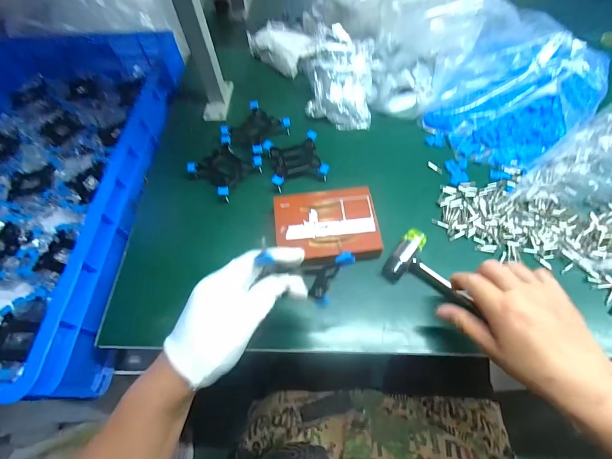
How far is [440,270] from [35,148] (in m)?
0.718

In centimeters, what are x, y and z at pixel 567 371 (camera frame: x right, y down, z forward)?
(21.7, 11.8, 27.0)

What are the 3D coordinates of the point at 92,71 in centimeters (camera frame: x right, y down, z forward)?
(-45.8, -33.8, 70.0)

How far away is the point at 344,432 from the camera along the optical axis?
1.270 feet

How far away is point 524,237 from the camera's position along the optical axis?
1.471 feet

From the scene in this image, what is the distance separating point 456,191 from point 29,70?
0.882 m

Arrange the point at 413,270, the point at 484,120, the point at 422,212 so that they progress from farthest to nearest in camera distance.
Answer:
the point at 484,120 > the point at 422,212 > the point at 413,270

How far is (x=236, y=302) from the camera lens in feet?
0.942

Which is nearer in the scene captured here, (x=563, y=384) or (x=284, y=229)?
(x=563, y=384)

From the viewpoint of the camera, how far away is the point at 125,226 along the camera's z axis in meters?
0.488

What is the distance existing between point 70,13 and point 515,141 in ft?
3.000

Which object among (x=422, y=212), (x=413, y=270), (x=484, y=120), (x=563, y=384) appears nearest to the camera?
(x=563, y=384)

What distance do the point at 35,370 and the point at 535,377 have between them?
19.59 inches

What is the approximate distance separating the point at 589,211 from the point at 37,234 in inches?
32.22

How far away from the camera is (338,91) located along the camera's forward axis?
1.834 feet

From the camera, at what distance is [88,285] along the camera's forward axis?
1.383 ft

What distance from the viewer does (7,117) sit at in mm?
635

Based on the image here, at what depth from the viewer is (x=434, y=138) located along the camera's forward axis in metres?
0.539

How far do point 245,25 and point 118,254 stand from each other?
566 millimetres

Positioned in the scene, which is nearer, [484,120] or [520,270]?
[520,270]

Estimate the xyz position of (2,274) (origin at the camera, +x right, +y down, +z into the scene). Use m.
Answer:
(-0.449, 0.066, 0.482)

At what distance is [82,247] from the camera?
411mm

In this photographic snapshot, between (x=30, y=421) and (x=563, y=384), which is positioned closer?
(x=563, y=384)
